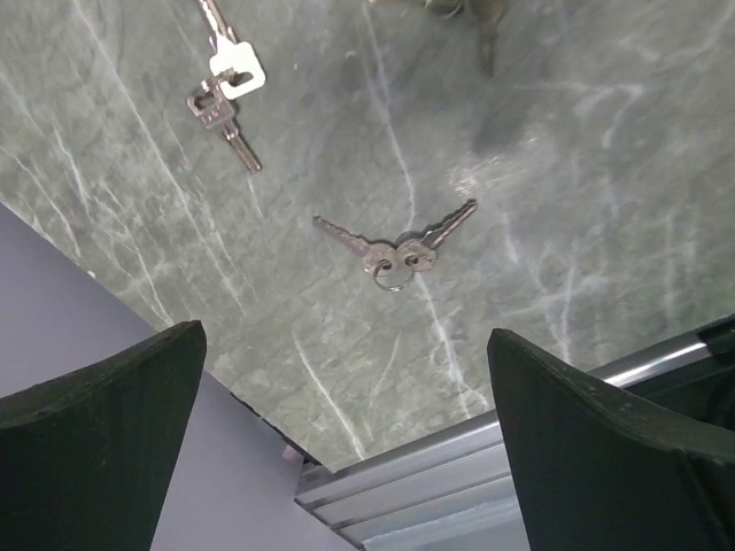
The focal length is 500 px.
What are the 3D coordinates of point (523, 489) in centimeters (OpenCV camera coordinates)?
(3.7, 5.1, 11.6)

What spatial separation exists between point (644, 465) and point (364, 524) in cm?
34.0

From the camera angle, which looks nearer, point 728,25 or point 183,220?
point 728,25

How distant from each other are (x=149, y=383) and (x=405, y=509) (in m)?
0.283

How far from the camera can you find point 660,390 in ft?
0.808

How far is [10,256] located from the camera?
0.266m

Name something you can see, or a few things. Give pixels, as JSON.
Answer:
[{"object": "ring", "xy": [394, 288]}]

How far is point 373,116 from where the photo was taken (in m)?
0.198

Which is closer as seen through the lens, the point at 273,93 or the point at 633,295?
the point at 273,93

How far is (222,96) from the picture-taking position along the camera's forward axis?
19.8cm

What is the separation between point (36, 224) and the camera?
0.253 m

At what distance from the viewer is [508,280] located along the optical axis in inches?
9.13

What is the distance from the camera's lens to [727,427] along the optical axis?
0.231 m

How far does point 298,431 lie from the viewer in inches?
12.53

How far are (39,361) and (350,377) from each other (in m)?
0.168

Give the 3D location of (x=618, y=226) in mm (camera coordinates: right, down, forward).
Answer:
(106, -21, 209)

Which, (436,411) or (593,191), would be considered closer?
(593,191)

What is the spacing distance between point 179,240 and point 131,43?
0.297 ft
